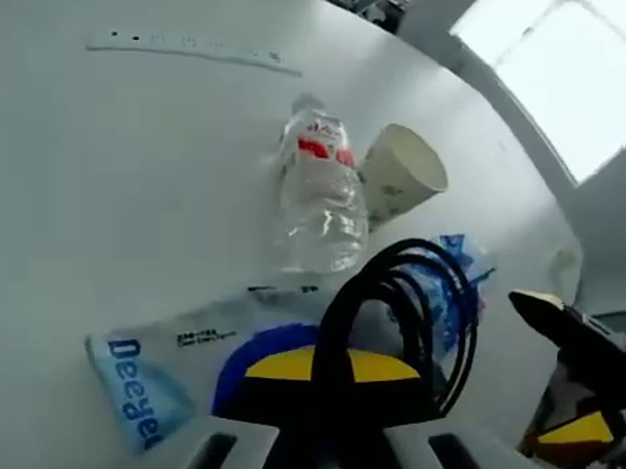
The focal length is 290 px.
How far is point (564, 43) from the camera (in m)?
1.491
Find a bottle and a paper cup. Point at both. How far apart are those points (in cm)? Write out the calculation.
Bottle: at (324, 220), depth ≈ 21.1 cm
Paper cup: at (403, 172), depth ≈ 22.4 cm
Difference in the image plane ≈ 7.1 cm
Depth difference = 22.4 - 21.1 = 1.3 cm
Straight-line distance = sqrt(difference in the image plane^2 + depth difference^2) = sqrt(7.1^2 + 1.3^2) = 7.2 cm
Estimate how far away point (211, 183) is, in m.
0.206
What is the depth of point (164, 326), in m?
0.136
